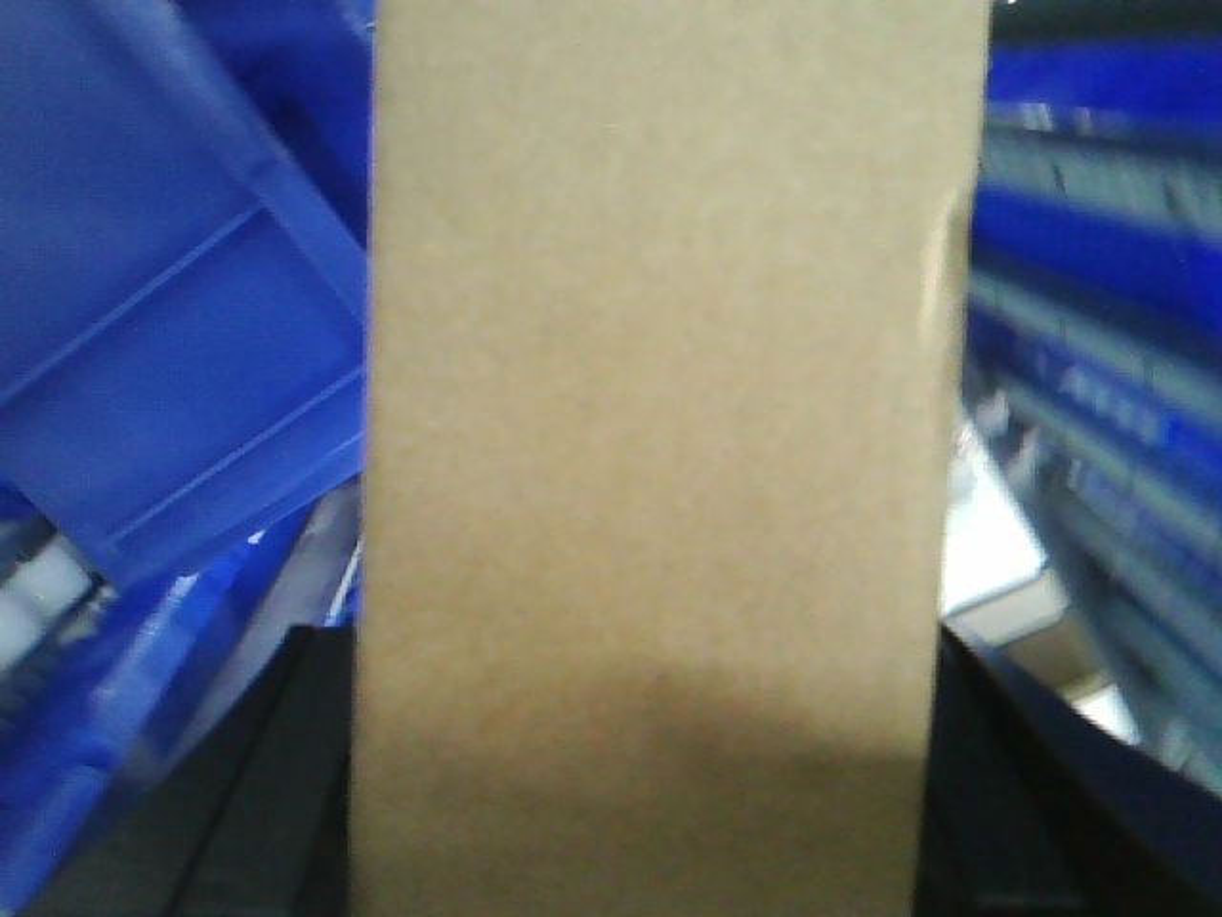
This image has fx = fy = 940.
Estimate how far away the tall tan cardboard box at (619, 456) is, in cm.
8.1
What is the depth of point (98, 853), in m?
0.069
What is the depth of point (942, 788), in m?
0.080
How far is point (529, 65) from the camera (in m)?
0.078
